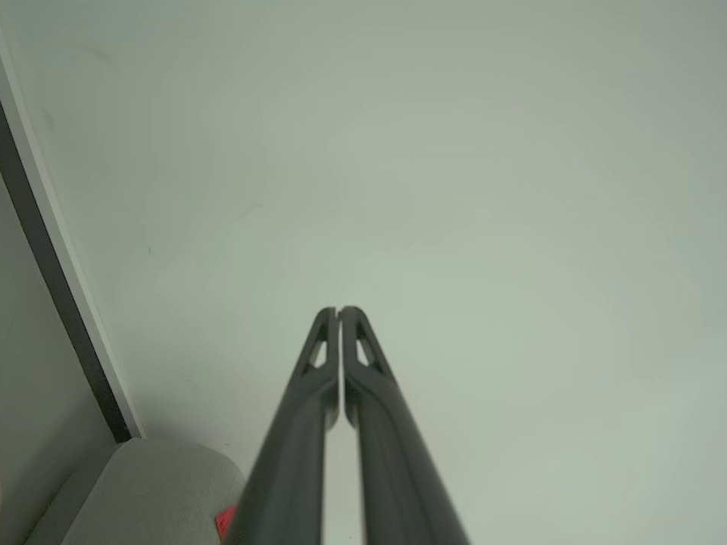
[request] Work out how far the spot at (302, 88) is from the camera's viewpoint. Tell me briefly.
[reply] About 0.489m.
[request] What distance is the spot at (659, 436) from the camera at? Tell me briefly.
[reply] Roughly 0.847m.
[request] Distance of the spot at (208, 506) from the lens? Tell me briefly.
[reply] Depth: 0.559m.
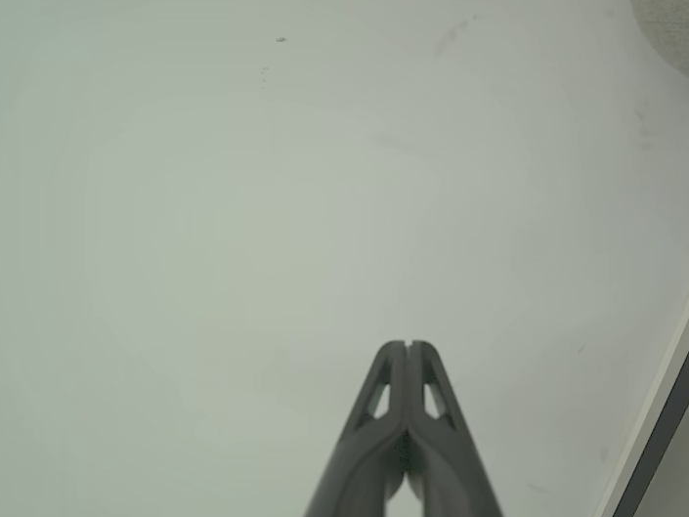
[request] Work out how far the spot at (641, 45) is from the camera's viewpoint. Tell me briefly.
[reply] About 0.472m.
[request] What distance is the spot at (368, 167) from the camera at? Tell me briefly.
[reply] Roughly 0.537m.
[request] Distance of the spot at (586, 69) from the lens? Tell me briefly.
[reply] Depth: 0.484m.
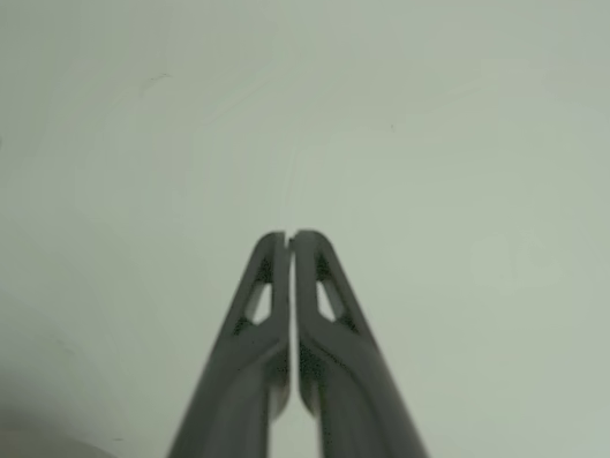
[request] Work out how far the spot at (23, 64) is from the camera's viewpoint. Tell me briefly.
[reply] About 0.539m.
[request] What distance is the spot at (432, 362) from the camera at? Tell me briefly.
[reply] Roughly 0.771m.
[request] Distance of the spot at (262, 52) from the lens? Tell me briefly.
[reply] Depth: 0.541m.
